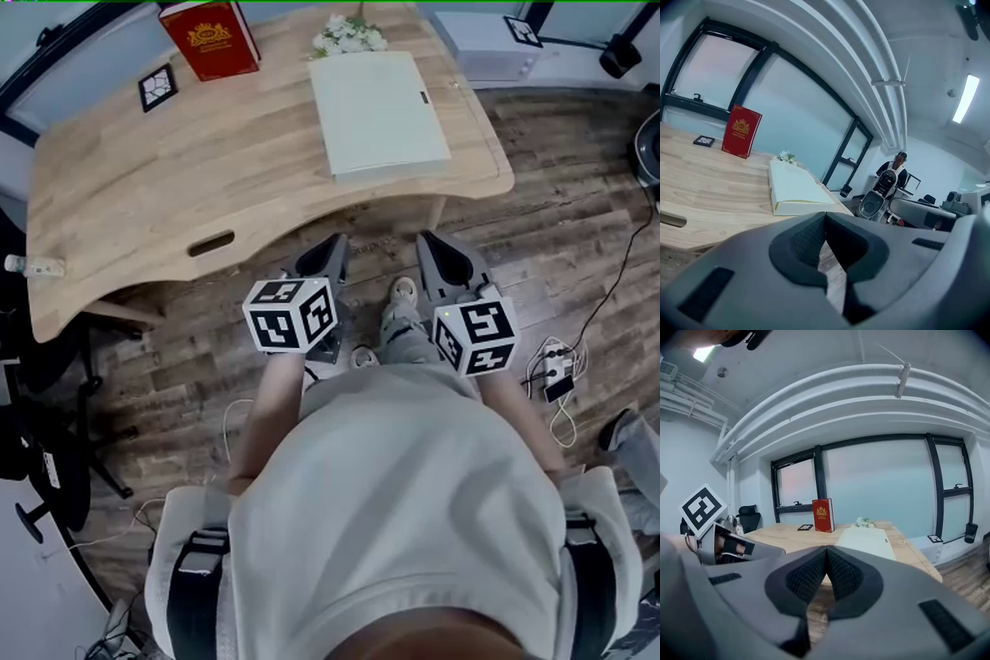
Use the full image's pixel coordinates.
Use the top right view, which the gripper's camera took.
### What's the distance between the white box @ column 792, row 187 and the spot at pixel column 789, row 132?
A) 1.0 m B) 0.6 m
A

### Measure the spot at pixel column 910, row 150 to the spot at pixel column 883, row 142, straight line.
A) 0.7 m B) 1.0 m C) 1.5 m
B

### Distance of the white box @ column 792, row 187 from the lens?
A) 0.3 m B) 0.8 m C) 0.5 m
A

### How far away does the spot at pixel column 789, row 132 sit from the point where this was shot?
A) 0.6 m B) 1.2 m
B

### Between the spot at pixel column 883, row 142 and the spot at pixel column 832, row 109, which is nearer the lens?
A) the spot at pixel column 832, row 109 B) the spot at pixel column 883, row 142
A

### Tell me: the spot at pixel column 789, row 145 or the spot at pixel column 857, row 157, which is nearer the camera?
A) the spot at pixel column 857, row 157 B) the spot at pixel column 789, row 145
B

